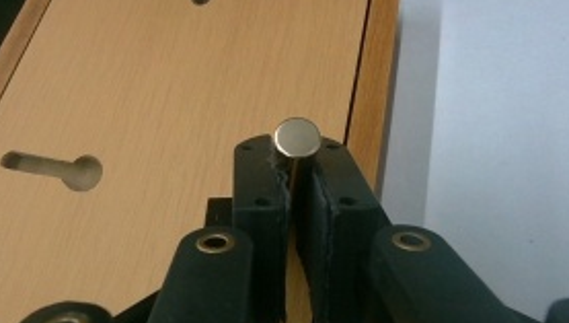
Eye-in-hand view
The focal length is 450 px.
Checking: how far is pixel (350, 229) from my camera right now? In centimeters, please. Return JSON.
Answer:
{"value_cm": 7.6}
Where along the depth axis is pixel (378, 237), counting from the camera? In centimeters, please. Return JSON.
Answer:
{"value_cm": 7.3}
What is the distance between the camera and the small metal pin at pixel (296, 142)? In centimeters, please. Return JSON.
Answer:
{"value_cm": 8.9}
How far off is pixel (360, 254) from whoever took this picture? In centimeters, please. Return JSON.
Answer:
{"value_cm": 7.8}
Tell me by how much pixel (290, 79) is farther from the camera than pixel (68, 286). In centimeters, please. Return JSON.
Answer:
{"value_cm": 2.6}
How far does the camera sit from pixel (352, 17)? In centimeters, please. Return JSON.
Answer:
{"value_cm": 14.6}
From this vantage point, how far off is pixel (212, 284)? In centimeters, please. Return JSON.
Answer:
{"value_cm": 6.1}
